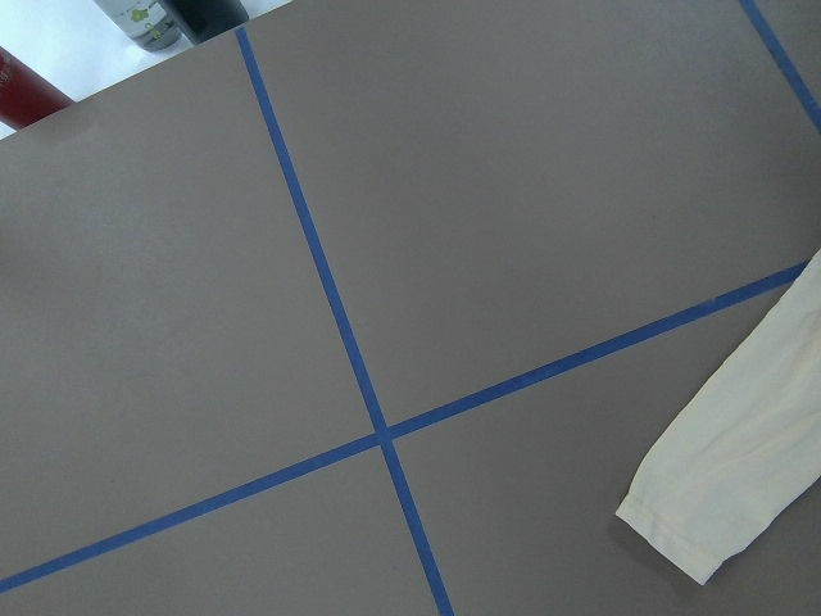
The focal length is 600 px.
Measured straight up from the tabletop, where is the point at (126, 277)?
0 millimetres

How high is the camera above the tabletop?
463 millimetres

